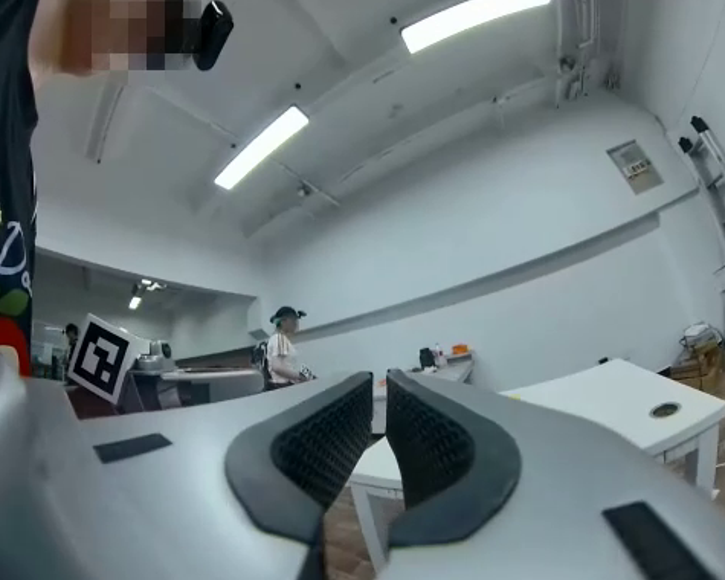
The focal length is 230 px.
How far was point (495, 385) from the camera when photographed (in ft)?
6.38

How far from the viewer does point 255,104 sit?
5.717 feet

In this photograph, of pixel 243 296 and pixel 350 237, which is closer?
pixel 350 237

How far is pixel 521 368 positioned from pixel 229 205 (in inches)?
161.74

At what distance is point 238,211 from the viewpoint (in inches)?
126.11

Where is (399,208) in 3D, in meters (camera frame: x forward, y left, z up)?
(2.567, -0.428, 0.954)

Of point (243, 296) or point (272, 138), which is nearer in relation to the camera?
point (272, 138)

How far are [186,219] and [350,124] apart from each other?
249.1 centimetres

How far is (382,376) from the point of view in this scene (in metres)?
2.58

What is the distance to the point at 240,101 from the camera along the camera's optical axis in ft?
5.47

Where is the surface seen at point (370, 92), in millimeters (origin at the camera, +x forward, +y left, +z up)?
(1771, -54, 1921)

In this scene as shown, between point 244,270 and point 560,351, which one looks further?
point 244,270

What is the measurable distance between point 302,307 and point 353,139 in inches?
89.89

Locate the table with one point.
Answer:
(605,403)

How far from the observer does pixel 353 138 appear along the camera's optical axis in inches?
90.45

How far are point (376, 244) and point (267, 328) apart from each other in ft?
6.89

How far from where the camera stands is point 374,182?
2.79 metres

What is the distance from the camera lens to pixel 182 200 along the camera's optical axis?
260.8cm
